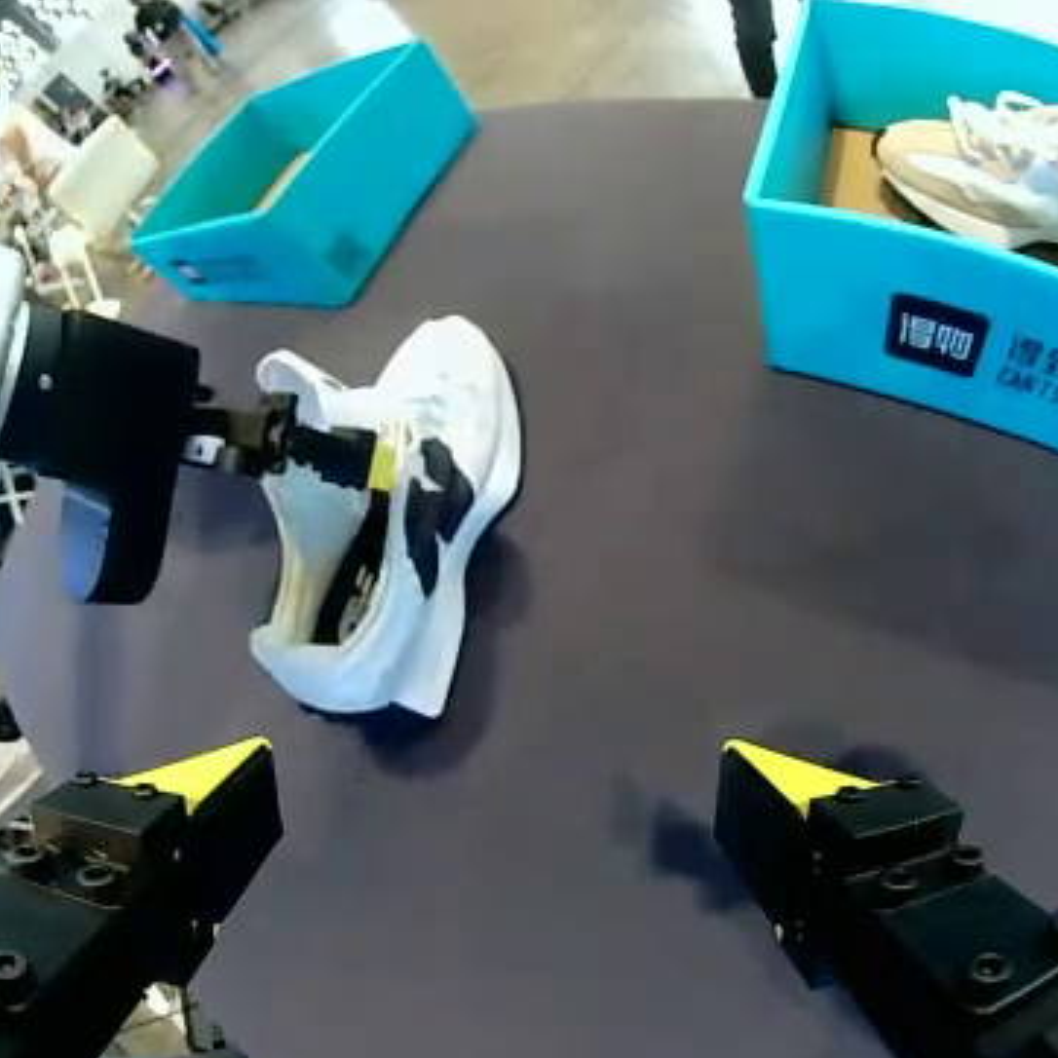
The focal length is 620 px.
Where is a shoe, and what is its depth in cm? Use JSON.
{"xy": [363, 629], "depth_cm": 32.8}
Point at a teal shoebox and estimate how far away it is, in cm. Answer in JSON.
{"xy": [898, 308], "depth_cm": 25.6}
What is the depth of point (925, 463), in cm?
30.4
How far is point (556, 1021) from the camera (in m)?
0.274
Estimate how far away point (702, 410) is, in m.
0.380
